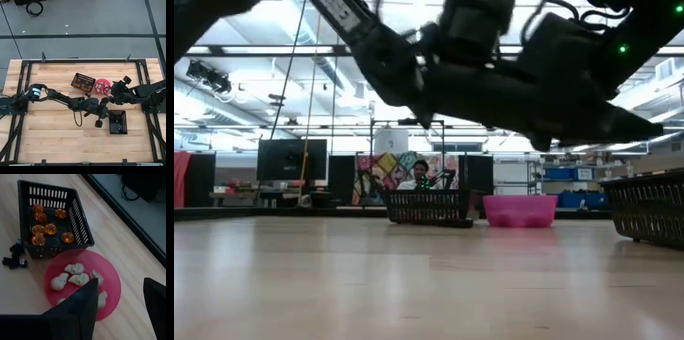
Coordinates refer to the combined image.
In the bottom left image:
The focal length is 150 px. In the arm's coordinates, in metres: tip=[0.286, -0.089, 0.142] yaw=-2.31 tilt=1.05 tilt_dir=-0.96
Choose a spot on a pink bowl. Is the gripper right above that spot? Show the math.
Pink bowl: pixel (111, 277)
Going straight down, the gripper lands at: (75, 328)
Gap right in the image: about 0.047 m
Gap up in the image: about 0.079 m
Image right, in the arm's axes = (cos(yaw), sin(yaw)) = (cos(-2.31), sin(-2.31)) = (-0.674, -0.739)
Image up, in the arm's axes = (-sin(yaw), cos(yaw)) = (0.739, -0.674)
Move = gap right * image right + gap up * image up = 0.047 * (-0.674, -0.739) + 0.079 * (0.739, -0.674) = (0.027, -0.088) m
Target = tip + move = (0.286, -0.089) + (0.027, -0.088) = (0.313, -0.177) m
Length of the move = sqrt(0.027^2 + (-0.088)^2) = 0.092 m
Lined up (within 0.02 m)? 0.092 >= 0.02, so no
